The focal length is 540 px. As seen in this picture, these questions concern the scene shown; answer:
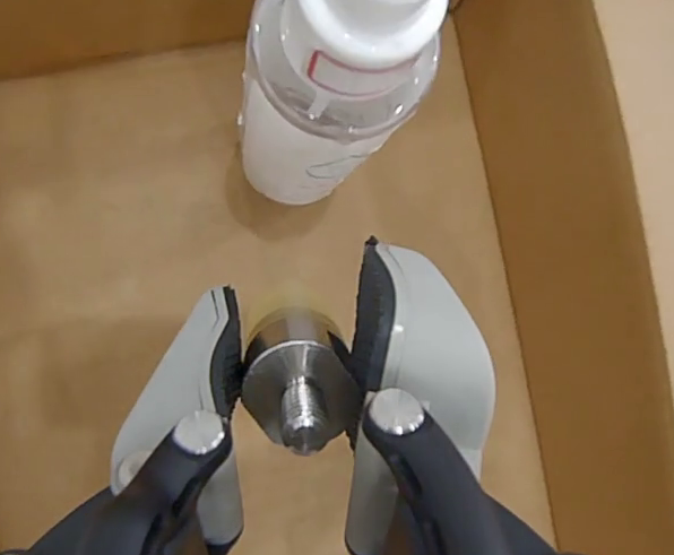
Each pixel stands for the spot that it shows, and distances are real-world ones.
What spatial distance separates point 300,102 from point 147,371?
4.92 inches

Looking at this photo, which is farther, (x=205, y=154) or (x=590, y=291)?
(x=205, y=154)

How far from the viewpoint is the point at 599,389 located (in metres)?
0.182

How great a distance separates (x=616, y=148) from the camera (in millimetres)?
157

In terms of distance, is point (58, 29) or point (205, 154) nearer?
point (58, 29)

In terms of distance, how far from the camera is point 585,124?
0.166 meters

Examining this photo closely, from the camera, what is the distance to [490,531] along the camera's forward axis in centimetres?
7.2

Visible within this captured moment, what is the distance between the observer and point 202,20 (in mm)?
185

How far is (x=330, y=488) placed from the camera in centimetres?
20.4

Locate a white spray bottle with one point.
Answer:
[347,53]

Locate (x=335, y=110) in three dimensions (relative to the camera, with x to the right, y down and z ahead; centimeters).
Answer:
(-0.1, -3.3, 10.7)

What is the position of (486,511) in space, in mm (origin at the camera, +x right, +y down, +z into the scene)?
(21, 33, 76)

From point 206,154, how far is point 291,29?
0.111 metres

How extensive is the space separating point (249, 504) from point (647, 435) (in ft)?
0.452

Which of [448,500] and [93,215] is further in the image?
[93,215]

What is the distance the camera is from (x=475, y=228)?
8.56 inches

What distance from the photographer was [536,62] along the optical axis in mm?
179

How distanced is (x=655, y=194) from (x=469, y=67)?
9.1 cm
